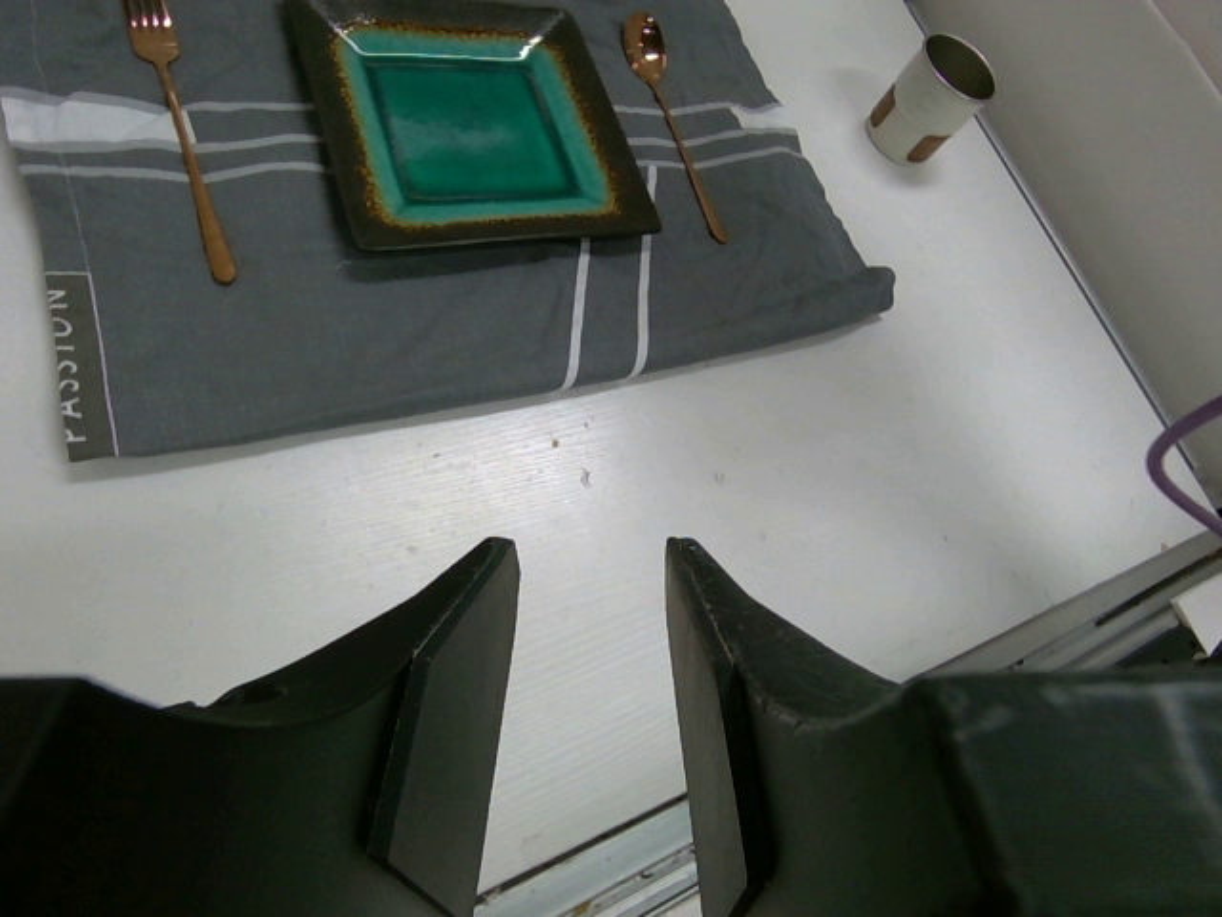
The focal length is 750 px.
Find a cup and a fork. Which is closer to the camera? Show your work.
Cup: pixel (944, 85), depth ≈ 60.4 cm
Fork: pixel (159, 39), depth ≈ 43.8 cm
Comparison: 43.8 < 60.4
Closer to the camera: fork
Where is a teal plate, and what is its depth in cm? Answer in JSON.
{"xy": [472, 128], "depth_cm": 50.0}
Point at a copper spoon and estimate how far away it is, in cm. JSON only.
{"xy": [642, 33], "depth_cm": 58.9}
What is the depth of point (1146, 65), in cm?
67.1
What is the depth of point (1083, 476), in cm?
60.5
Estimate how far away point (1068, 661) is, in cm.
52.6
